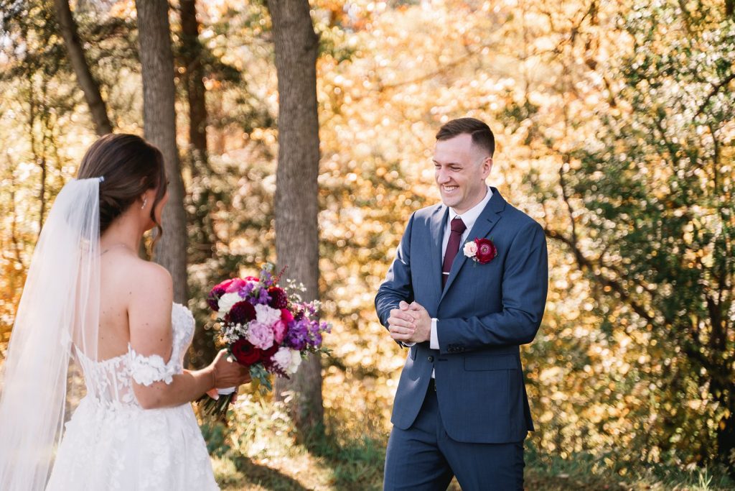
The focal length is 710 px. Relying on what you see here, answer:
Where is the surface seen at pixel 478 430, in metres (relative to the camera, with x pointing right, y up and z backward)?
(0.47, -0.78, -2.98)

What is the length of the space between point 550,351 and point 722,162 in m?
2.85

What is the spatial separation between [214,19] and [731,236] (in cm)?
826

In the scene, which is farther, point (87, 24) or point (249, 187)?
point (249, 187)

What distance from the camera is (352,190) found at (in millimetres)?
10703

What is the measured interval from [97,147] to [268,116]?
8.11 m

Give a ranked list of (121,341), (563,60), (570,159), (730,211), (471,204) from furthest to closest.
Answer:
1. (563,60)
2. (570,159)
3. (730,211)
4. (471,204)
5. (121,341)

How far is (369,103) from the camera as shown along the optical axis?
1173 cm

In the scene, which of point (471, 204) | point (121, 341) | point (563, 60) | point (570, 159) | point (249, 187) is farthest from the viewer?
point (249, 187)

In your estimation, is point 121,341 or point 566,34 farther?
point 566,34

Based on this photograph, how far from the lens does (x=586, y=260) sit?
6.97 m

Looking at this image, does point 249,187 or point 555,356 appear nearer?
point 555,356

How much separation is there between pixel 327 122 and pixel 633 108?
6378 mm

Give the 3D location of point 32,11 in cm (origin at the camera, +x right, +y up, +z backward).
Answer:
(-364, 254, -770)

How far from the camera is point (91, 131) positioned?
9070mm

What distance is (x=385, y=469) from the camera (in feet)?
10.6

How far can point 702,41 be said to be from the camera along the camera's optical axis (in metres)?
5.50

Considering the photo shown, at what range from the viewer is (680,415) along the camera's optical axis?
5828 millimetres

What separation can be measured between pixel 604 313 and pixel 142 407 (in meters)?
4.79

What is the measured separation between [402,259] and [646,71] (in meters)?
3.53

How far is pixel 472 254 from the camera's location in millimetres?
3031

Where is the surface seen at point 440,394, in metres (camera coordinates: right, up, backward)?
(0.31, -0.64, -3.06)

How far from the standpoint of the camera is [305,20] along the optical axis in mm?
5777
